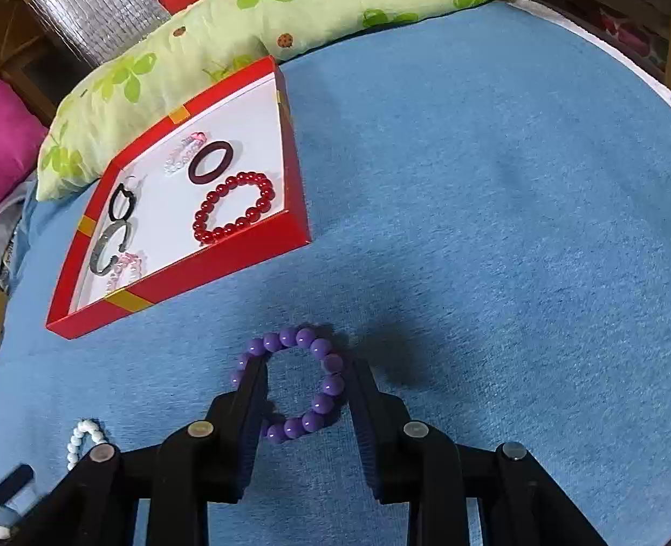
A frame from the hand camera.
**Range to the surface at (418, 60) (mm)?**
265

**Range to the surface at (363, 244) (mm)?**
178

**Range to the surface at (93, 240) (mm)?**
308

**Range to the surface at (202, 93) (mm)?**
334

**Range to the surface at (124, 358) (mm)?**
202

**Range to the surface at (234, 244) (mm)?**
179

